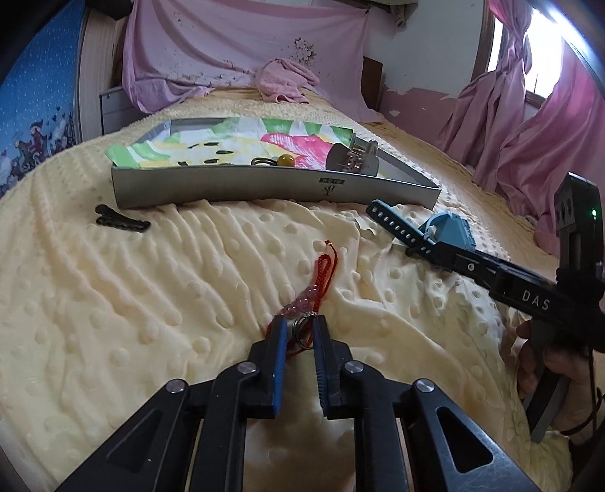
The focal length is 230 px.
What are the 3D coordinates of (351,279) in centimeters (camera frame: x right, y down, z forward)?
(3.2, 0.9, 14.2)

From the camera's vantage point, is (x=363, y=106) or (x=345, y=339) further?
(x=363, y=106)

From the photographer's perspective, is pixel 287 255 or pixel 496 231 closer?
pixel 287 255

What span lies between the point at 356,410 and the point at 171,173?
172 millimetres

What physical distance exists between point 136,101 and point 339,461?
1.451m

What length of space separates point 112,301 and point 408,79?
1884 mm

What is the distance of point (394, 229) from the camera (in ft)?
0.563

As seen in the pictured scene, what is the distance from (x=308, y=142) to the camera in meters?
0.358

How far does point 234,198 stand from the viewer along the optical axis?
170 millimetres

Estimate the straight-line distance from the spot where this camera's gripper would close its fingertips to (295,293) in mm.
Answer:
18

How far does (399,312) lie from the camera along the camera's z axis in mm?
131

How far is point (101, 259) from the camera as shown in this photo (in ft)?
0.341

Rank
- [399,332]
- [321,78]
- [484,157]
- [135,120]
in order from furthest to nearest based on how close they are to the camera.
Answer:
[321,78]
[135,120]
[484,157]
[399,332]

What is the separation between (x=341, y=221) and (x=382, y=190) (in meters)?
0.074

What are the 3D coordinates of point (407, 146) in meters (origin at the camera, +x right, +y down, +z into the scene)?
(0.524, -0.571, 0.940)

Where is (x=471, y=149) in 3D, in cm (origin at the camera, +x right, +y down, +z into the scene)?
(81.4, -54.1, 77.2)

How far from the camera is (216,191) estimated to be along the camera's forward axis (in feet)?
0.524

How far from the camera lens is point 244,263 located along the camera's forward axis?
0.434ft

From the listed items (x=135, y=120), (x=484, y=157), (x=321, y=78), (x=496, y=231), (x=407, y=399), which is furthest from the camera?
(x=321, y=78)

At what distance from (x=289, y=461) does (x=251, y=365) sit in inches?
1.73

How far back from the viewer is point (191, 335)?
0.099m

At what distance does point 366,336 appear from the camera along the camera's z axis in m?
0.118

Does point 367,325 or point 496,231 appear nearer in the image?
point 367,325

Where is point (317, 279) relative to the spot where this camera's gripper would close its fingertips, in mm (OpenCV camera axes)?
(12, -26, 10)

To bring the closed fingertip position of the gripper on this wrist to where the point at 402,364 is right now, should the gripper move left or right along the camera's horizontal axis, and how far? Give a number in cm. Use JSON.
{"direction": "right", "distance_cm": 5.4}

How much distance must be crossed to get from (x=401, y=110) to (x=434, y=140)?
45.2 centimetres

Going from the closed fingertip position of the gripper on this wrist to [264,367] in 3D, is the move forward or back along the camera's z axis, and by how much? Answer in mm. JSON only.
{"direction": "back", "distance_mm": 53}
